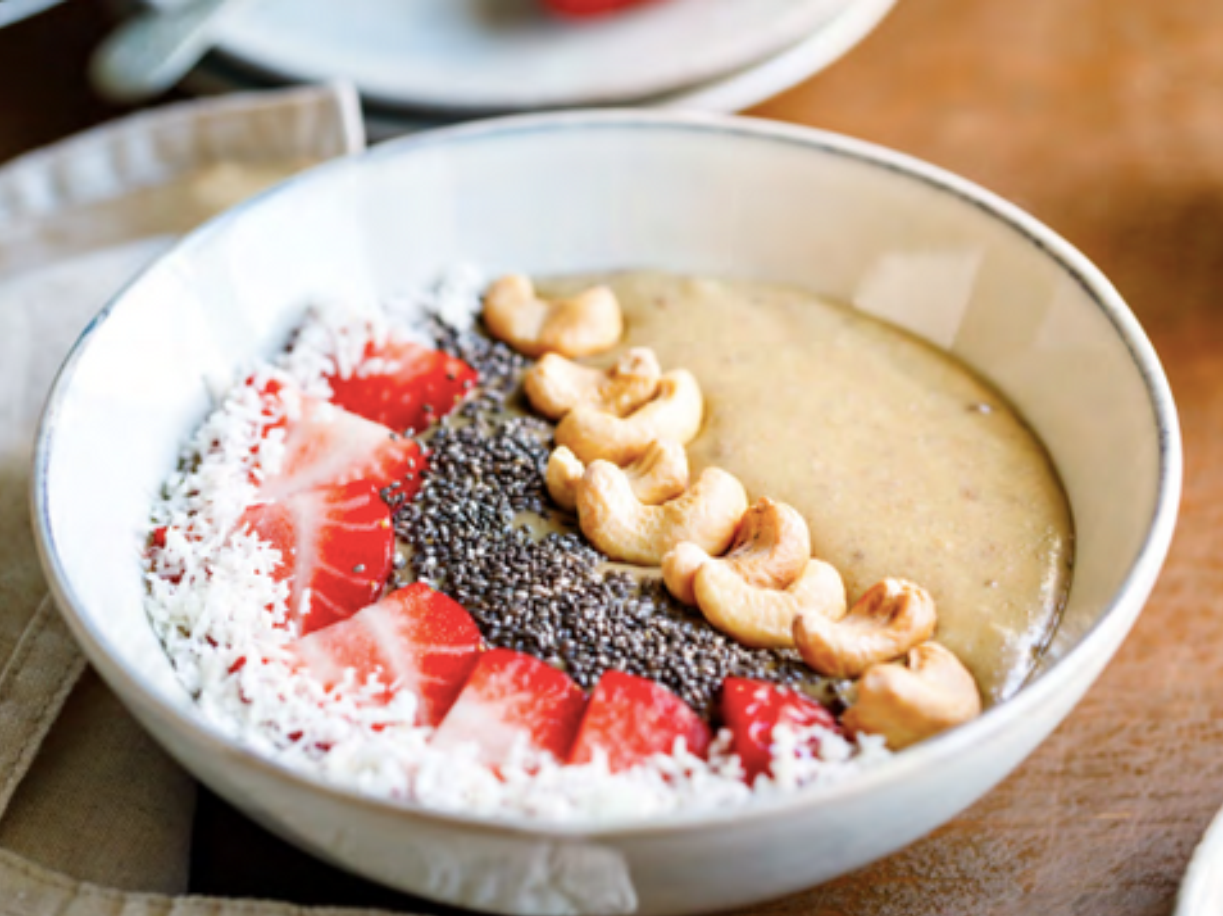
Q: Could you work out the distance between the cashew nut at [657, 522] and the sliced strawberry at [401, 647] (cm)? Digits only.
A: 4.4
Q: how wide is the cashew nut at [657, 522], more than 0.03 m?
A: no
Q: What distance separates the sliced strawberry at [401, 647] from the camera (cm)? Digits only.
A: 31.0
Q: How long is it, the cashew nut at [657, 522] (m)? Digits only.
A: 0.024
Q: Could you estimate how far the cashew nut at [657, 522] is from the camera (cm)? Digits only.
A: 33.1
